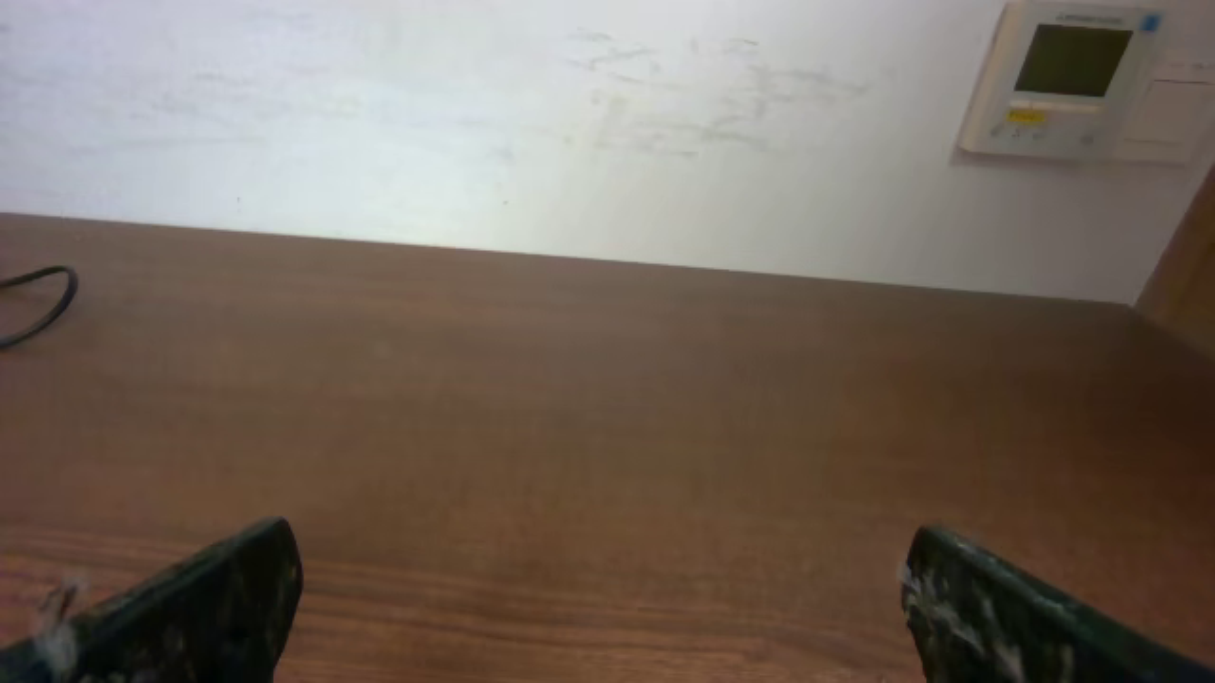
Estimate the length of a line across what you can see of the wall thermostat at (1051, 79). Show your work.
Actual size ≈ 13.9 cm
Edges: (981, 74), (1140, 86)
Size in pixels = sqrt((1140 - 981)^2 + (86 - 74)^2) = 159 px
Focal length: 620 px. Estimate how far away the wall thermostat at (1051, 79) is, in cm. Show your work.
Depth = focal length * actual size / size in pixels = 620 * 13.9 / 159 = 54.2 cm
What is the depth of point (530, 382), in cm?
43.7
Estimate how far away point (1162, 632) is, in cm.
29.6
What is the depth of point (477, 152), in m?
0.58
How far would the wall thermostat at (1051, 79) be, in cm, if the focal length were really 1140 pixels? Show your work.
Depth = focal length * actual size / size in pixels = 1140 * 13.9 / 159 = 99.7 cm
